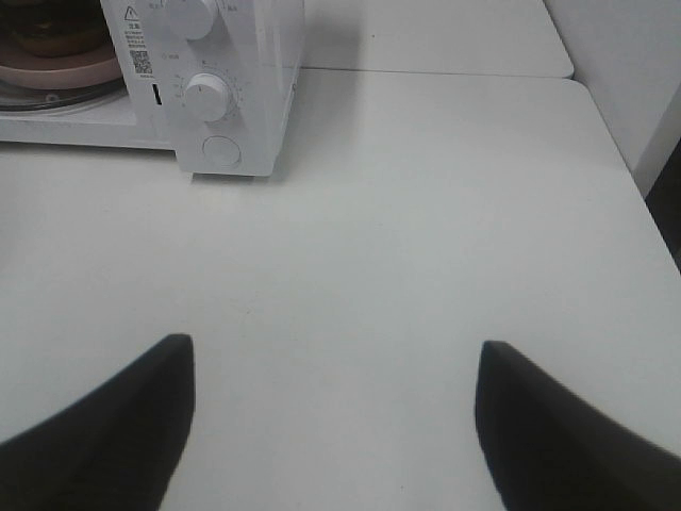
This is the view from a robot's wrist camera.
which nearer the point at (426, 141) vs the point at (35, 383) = point at (35, 383)
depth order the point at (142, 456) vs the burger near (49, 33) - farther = burger near (49, 33)
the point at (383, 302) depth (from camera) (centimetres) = 44
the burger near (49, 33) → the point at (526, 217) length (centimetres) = 53
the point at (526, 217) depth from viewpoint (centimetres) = 51
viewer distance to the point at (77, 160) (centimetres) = 56
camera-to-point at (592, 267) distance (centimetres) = 46
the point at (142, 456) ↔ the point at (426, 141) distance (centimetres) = 54
